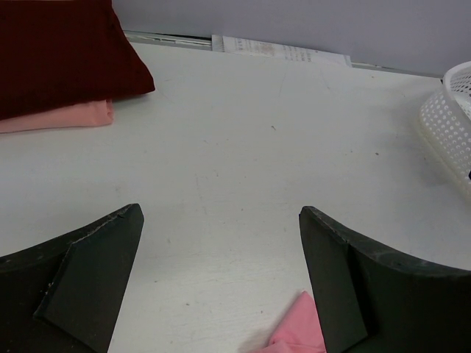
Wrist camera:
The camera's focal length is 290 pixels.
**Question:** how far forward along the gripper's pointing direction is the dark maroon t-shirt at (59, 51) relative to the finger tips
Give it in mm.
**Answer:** Around 303 mm

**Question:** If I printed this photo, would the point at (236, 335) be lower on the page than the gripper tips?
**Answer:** Yes

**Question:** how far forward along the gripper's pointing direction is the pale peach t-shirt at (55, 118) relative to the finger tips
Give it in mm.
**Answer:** Around 227 mm

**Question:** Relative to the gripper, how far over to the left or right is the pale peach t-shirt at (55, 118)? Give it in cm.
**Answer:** 23.3 cm left

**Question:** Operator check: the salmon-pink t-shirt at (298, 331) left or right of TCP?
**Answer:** Right

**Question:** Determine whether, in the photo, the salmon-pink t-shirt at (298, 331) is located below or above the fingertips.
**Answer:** Below

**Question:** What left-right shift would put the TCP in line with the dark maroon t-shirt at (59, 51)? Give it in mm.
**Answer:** 233 mm left

